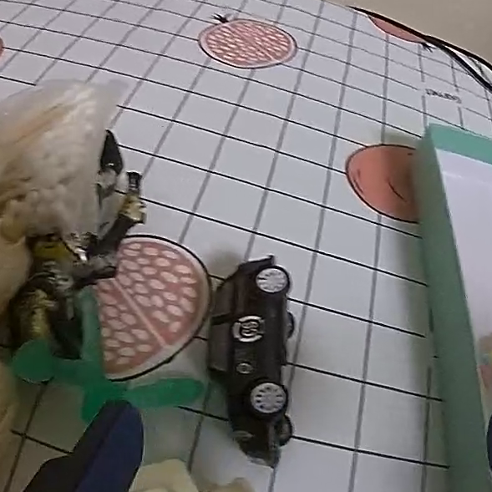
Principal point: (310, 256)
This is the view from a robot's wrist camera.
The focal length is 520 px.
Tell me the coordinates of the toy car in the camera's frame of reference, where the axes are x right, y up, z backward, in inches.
(-0.7, -1.0, -6.4)
